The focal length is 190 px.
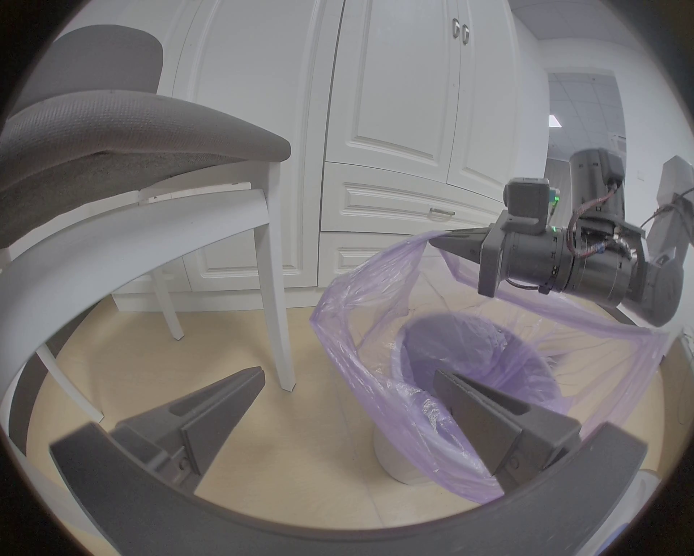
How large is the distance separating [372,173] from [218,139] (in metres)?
0.46

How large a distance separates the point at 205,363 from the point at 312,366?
0.28 metres

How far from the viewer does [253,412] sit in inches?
12.01

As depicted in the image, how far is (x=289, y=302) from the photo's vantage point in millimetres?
611

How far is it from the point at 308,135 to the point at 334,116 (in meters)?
0.08

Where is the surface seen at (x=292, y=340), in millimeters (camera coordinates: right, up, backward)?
(-150, -171, -501)

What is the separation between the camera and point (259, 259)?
8.87 inches

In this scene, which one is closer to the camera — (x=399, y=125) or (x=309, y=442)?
(x=309, y=442)

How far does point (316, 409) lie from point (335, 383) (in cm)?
7.7

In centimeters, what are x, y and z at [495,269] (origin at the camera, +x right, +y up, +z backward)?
(12.7, 0.8, -13.4)

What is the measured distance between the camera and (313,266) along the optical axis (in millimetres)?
557

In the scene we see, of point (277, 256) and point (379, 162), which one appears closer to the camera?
point (277, 256)

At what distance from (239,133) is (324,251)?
44.9 cm

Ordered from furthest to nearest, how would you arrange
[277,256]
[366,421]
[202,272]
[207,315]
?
[207,315]
[202,272]
[366,421]
[277,256]

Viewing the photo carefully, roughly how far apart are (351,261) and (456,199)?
16.87 inches

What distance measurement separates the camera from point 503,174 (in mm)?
563

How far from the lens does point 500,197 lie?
61.8 centimetres

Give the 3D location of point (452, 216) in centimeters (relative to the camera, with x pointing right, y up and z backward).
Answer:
(37.5, 22.1, -59.2)

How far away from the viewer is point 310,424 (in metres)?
0.30

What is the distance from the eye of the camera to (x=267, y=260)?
0.22 metres

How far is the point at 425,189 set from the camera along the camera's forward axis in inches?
20.44

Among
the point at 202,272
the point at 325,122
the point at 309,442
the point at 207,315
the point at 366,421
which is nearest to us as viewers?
the point at 309,442

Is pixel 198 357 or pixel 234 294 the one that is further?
pixel 234 294
